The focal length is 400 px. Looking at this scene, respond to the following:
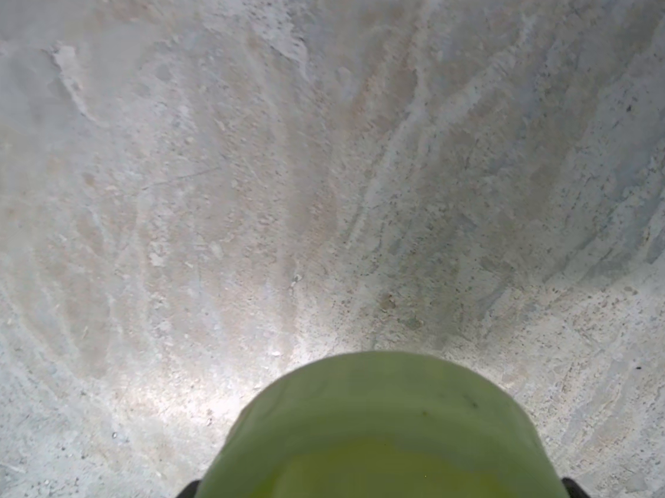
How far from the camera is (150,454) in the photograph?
0.568 ft

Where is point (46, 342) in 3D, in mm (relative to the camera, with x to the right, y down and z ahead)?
(-112, 35, 170)

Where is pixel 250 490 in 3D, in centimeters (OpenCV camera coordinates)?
(-1.6, 4.5, 7.8)

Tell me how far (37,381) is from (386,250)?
0.150 metres

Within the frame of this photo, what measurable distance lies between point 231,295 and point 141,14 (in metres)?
0.096

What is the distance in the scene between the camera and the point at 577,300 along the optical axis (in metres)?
0.148

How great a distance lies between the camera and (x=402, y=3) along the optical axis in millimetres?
141

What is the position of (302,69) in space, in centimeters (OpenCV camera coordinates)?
(-1.0, -5.9, 14.7)

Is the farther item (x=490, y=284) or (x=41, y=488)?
(x=41, y=488)

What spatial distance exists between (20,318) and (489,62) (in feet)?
0.656

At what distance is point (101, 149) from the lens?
0.516 feet

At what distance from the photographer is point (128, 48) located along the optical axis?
5.97 inches

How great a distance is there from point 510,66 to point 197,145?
115 mm

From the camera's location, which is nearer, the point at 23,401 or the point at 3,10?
the point at 3,10

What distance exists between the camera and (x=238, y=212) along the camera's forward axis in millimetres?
156

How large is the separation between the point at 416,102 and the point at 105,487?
0.196 metres

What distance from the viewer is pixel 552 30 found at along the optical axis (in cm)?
13.7

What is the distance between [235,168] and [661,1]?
6.34 inches

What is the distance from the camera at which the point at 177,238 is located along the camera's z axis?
0.523 ft

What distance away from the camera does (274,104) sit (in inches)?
5.88
